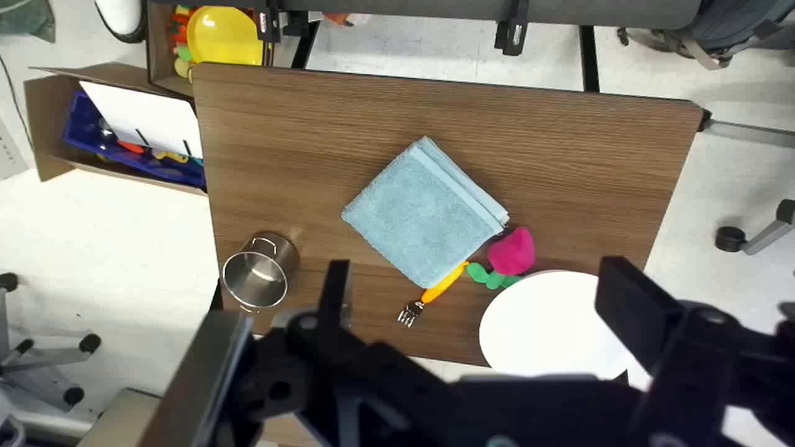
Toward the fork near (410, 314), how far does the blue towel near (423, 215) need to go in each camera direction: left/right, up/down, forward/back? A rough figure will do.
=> 1in to the left; 6in down; 4in forward
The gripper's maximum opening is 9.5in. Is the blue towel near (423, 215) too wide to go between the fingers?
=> No
